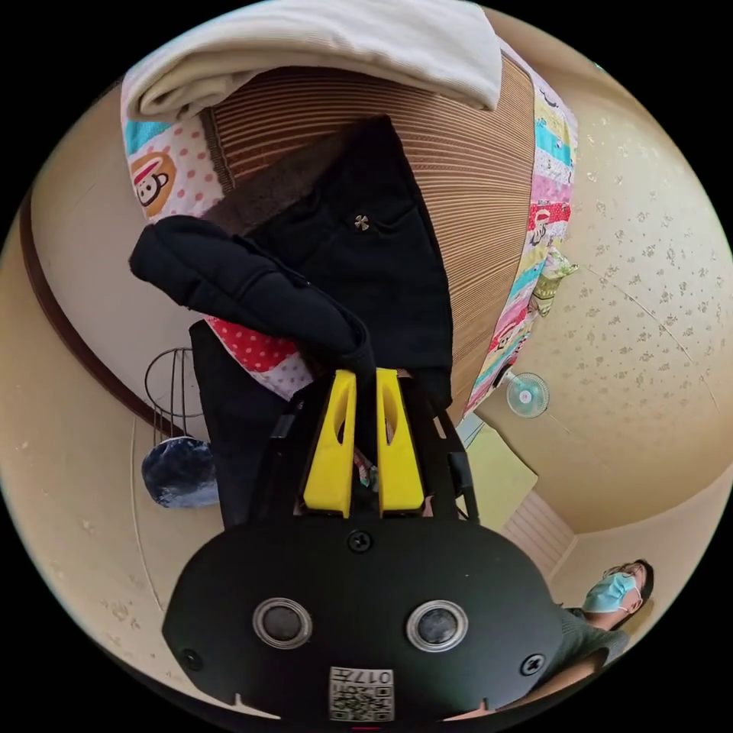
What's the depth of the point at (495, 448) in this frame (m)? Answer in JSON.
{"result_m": 2.238}

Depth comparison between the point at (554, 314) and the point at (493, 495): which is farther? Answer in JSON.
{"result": "point at (493, 495)"}

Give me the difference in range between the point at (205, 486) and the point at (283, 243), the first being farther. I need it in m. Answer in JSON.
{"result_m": 0.278}

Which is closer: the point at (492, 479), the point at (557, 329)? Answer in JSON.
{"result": "point at (557, 329)"}

